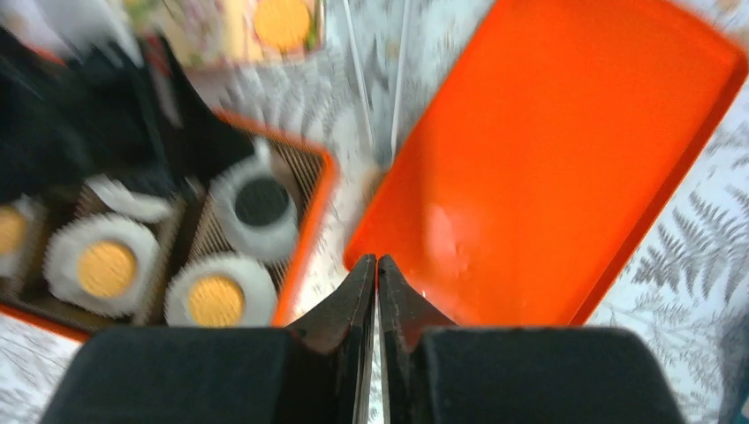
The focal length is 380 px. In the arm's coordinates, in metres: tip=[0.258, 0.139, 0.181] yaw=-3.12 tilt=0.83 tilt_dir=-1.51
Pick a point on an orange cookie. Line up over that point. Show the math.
Orange cookie: at (282, 19)
Spot straight below the gripper: (387, 227)
Error right in the picture ≈ -0.088 m
Error up in the picture ≈ 0.177 m
Picture right, in the arm's axes = (cos(yaw), sin(yaw)) = (cos(-3.12), sin(-3.12)) = (-1.000, -0.022)
Picture up, in the arm's axes = (-sin(yaw), cos(yaw)) = (0.022, -1.000)
Move = error right × picture right + error up × picture up = -0.088 × (-1.000, -0.022) + 0.177 × (0.022, -1.000) = (0.092, -0.175) m
New position = tip + move = (0.258, 0.139) + (0.092, -0.175) = (0.350, -0.036) m
Distance to move = √(0.092² + (-0.175)²) = 0.198 m
Lined up to begin with (within 0.02 m)? 0.198 ≥ 0.02, so no
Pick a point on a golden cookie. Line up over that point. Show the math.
Golden cookie: at (108, 264)
Spot straight below the gripper: (387, 227)
Error right in the picture ≈ -0.240 m
Error up in the picture ≈ -0.030 m
Picture right, in the arm's axes = (cos(yaw), sin(yaw)) = (cos(-3.12), sin(-3.12)) = (-1.000, -0.022)
Picture up, in the arm's axes = (-sin(yaw), cos(yaw)) = (0.022, -1.000)
Move = error right × picture right + error up × picture up = -0.240 × (-1.000, -0.022) + (-0.030) × (0.022, -1.000) = (0.239, 0.035) m
New position = tip + move = (0.258, 0.139) + (0.239, 0.035) = (0.497, 0.174) m
Distance to move = √(0.239² + 0.035²) = 0.242 m
Lined up to begin with (within 0.02 m)? 0.242 ≥ 0.02, so no
